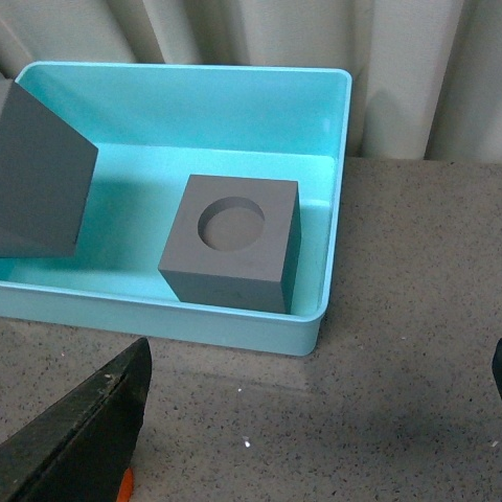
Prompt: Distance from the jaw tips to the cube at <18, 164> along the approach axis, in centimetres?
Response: About 20.8 cm.

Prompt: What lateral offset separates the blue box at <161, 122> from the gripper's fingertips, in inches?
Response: Should be 5.3 in left.

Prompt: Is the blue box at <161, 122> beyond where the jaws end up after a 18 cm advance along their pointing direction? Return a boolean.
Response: True

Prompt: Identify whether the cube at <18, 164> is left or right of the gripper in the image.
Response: Left.

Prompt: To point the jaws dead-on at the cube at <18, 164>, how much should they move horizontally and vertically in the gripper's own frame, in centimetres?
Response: It's 19.3 cm left and 2.0 cm down.

